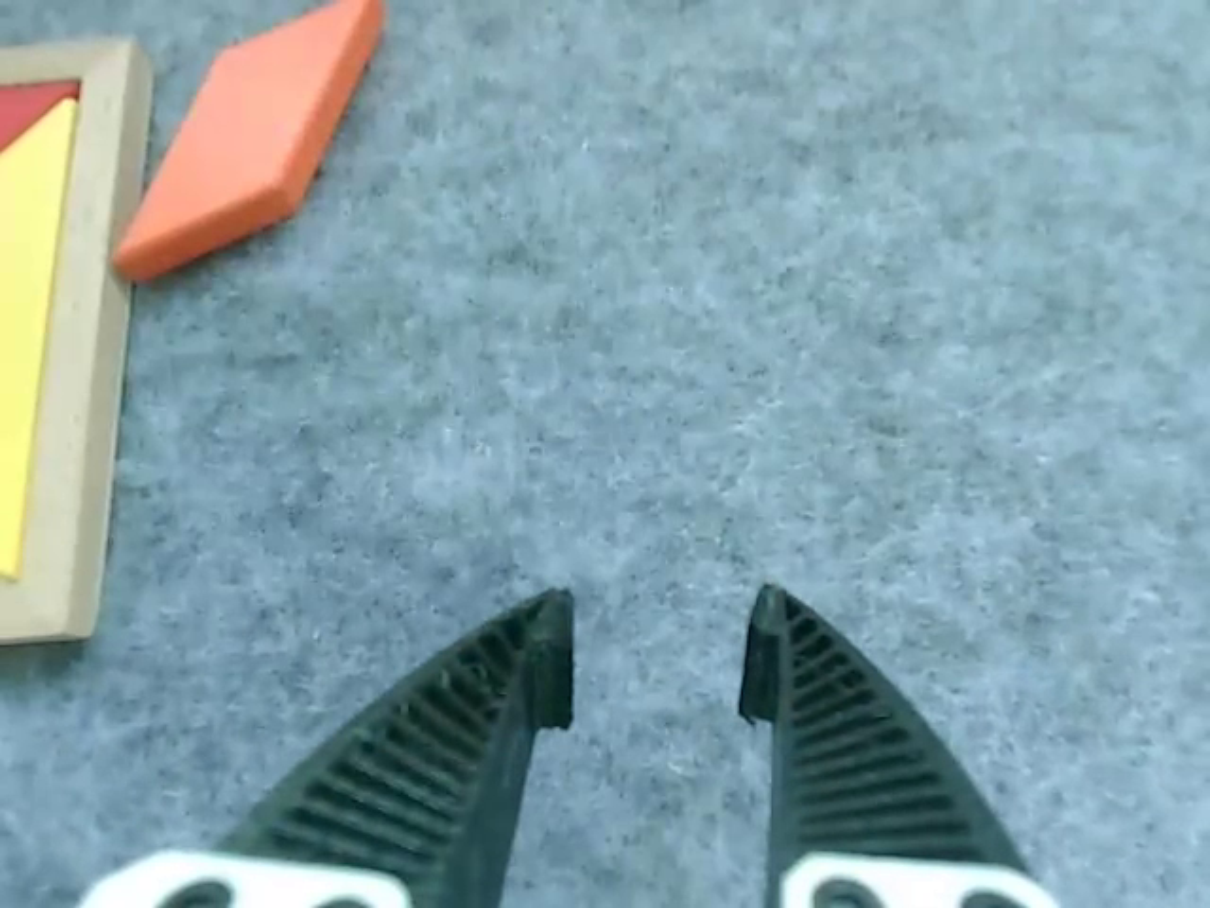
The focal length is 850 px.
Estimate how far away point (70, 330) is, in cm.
15.6
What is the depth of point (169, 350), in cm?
16.4
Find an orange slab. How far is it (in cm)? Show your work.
Location: (241, 161)
Edges: (193, 106), (315, 170)
Span in pixels = √((315 - 193)² + (170 - 106)²) = 138 px
Actual span ≈ 2.7 cm
Depth = focal length × actual span / span in pixels = 850 × 2.7 / 138 = 16.6 cm
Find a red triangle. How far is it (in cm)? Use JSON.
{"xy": [23, 103], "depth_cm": 16.9}
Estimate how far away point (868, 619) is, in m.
0.14
